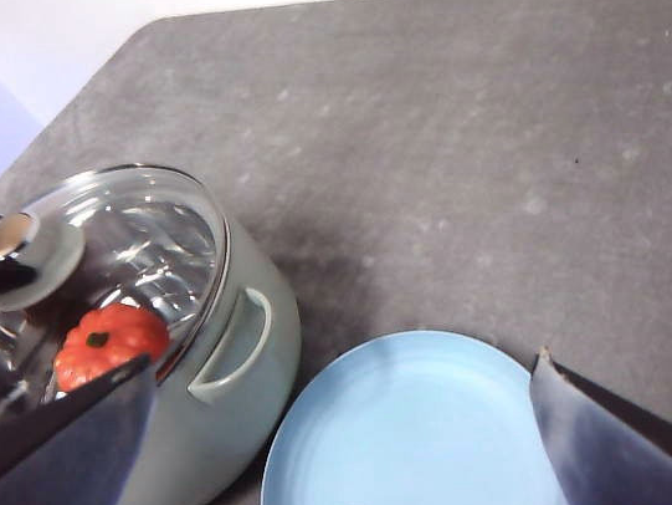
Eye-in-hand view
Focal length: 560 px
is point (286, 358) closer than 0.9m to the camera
yes
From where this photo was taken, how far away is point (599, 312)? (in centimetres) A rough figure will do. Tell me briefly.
Point (599, 312) is at a depth of 39cm.
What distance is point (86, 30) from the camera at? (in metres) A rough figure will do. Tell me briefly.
Point (86, 30) is at a depth of 1.10m.
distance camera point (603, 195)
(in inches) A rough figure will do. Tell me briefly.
From the lens, point (603, 195) is about 18in away.
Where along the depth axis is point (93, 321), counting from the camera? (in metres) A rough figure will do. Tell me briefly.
The distance from the camera to point (93, 321) is 0.41m.
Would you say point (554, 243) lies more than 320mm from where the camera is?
yes
